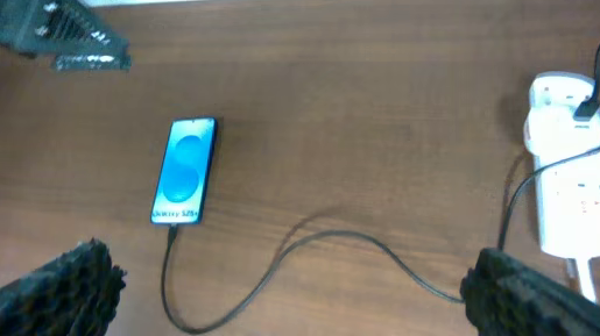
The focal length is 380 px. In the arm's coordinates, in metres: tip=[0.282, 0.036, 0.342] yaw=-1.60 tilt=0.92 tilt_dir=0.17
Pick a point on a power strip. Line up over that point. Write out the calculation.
Power strip: at (576, 192)
Where the gripper would land: (380, 304)
Offset right in the image ≈ 0.206 m
Offset up in the image ≈ 0.101 m
Image right, in the arm's axes = (cos(yaw), sin(yaw)) = (cos(-1.60), sin(-1.60)) = (-0.029, -1.000)
Image up, in the arm's axes = (-sin(yaw), cos(yaw)) = (1.000, -0.029)
Move = offset right × image right + offset up × image up = 0.206 × (-0.029, -1.000) + 0.101 × (1.000, -0.029) = (0.095, -0.209) m
New position = tip + move = (0.282, 0.036) + (0.095, -0.209) = (0.377, -0.173) m
Distance to move = √(0.095² + (-0.209)²) = 0.230 m
Lined up before moving (within 0.02 m)? 0.230 ≥ 0.02, so no
